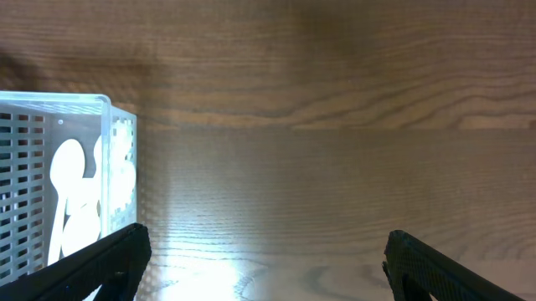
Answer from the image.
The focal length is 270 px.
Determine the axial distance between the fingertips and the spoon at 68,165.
21.4 centimetres
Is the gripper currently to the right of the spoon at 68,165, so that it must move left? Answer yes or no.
Yes
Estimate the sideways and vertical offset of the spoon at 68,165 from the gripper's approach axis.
23.9 centimetres left, 8.2 centimetres down
